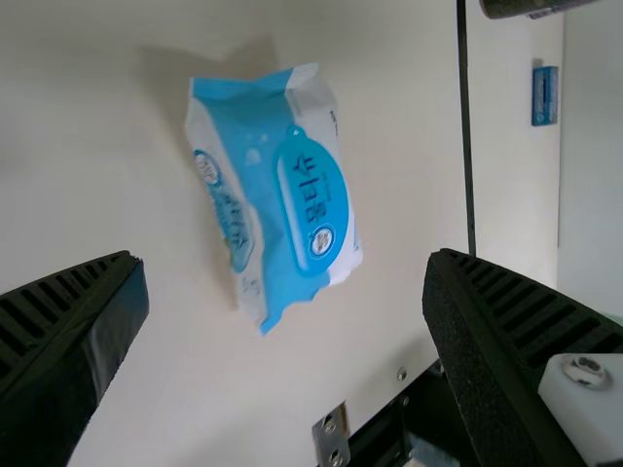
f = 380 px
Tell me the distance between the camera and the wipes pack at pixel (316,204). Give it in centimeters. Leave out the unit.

19.0

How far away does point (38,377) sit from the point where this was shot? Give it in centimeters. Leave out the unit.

6.7

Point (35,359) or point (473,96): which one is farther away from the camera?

point (473,96)

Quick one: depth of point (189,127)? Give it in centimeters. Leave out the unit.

19.0

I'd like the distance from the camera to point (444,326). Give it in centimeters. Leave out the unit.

10.0

